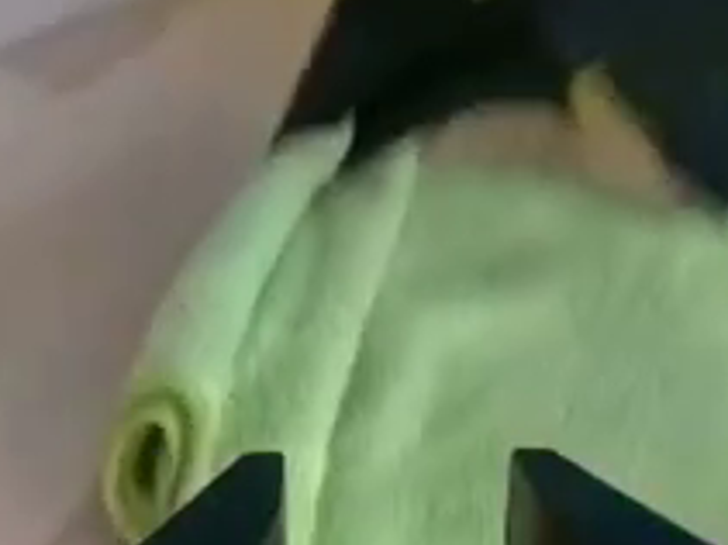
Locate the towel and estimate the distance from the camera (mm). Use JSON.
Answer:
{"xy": [560, 377], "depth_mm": 280}

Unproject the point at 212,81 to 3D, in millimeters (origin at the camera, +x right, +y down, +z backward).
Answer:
(-47, -58, -343)

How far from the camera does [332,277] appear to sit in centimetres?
27.5

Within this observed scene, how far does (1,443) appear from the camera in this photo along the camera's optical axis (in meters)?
0.225

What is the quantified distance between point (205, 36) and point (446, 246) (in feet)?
0.386

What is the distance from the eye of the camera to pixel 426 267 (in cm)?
29.6

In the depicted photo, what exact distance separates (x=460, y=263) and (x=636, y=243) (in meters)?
0.059

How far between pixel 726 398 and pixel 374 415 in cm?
9.5

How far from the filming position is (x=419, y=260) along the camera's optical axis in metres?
0.297

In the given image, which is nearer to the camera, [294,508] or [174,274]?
[294,508]

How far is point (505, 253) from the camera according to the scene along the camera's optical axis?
12.06 inches

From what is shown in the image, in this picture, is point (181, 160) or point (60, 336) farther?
point (181, 160)

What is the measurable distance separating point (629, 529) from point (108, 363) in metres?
0.180

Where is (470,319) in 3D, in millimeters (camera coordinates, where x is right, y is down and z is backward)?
(26, 12, -285)

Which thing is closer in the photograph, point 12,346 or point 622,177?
point 12,346

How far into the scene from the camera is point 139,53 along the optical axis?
0.345 m

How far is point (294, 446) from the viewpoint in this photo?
0.236 m

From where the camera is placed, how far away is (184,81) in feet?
1.115
